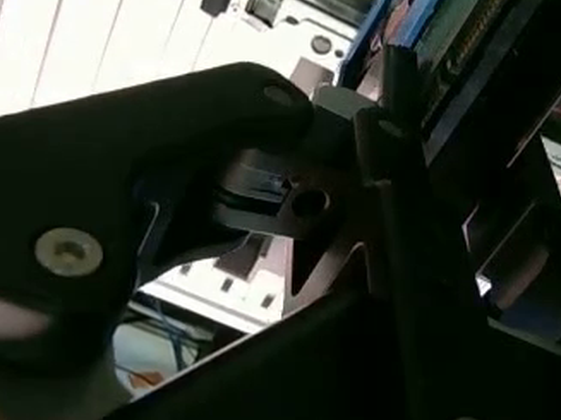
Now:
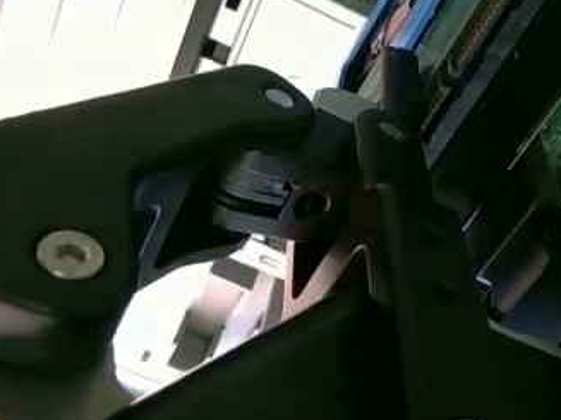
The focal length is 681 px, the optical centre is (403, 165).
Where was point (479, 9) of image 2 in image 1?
moved
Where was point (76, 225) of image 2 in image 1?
on the gripper
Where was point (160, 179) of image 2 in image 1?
on the gripper
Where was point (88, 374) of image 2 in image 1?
on the gripper
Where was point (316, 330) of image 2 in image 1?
on the gripper
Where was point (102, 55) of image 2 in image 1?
out of view
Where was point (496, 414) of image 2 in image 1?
on the gripper
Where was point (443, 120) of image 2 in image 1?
moved
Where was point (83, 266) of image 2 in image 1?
on the gripper
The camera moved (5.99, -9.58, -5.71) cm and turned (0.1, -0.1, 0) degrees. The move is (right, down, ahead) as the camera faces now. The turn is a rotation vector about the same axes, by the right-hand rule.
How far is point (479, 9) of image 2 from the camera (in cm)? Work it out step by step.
Match in image 1: it moved, so can't triangulate
Depth ≈ 13.5 cm
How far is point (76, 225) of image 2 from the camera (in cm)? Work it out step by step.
Match in image 1: it moves with the camera, so can't triangulate
Depth ≈ 7.2 cm
